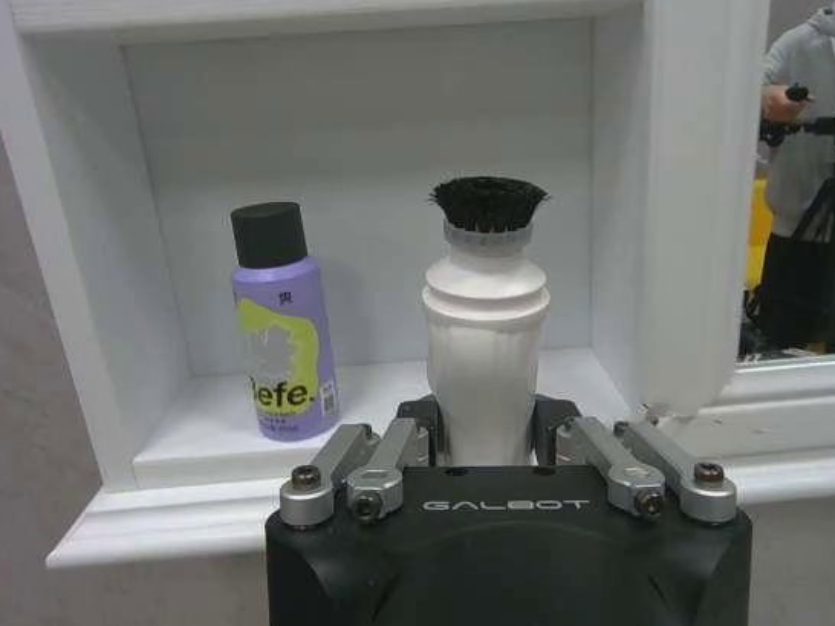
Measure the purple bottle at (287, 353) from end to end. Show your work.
Real size ≈ 12.3 cm
Endpoints: (264, 205), (301, 437)
Size in the image = √((301 − 264)² + (437 − 205)²) = 235 px
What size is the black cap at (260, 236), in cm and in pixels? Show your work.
Real size ≈ 3.2 cm
Endpoints: (236, 241), (301, 229)
Size in the image = √((301 − 236)² + (241 − 229)²) = 66 px
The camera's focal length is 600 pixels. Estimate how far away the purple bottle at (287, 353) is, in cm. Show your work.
Distance = focal length × real size ÷ size in the image = 600 × 12.3 ÷ 235 = 31.4 cm
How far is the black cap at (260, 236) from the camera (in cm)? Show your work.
Distance = focal length × real size ÷ size in the image = 600 × 3.2 ÷ 66 = 29.1 cm
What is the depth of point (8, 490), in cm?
42.6
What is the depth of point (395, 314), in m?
0.397
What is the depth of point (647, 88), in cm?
25.6
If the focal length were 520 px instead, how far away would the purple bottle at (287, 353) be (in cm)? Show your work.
Distance = focal length × real size ÷ size in the image = 520 × 12.3 ÷ 235 = 27.2 cm
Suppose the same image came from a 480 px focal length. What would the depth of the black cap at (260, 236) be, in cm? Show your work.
Distance = focal length × real size ÷ size in the image = 480 × 3.2 ÷ 66 = 23.3 cm
